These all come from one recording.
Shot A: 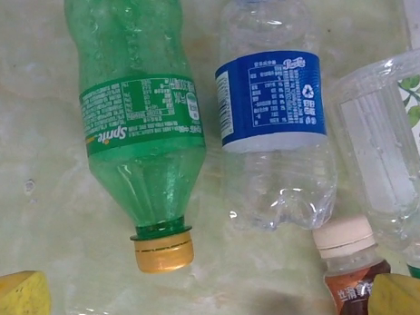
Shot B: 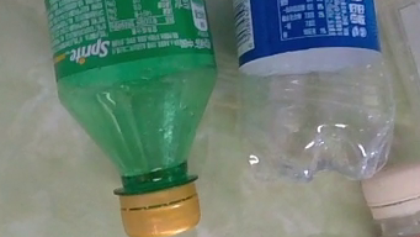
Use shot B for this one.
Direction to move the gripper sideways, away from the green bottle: right.
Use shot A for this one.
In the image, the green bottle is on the left.
